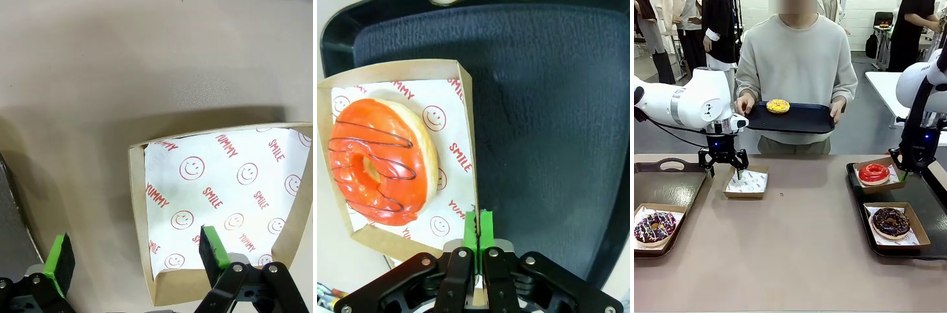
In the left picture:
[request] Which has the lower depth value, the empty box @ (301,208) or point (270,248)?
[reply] The empty box @ (301,208)
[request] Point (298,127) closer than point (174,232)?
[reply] Yes
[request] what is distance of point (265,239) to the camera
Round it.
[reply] ~0.19 metres
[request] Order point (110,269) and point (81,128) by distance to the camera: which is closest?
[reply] Point (81,128)
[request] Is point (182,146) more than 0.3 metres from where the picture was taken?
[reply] No
